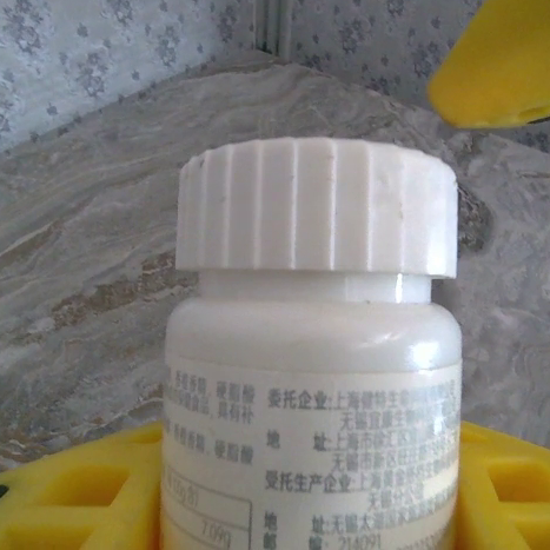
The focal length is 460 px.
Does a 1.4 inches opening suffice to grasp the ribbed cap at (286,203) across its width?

yep

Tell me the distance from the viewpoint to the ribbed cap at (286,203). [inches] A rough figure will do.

approximately 2 inches

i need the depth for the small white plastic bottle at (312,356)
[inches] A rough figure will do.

approximately 2 inches

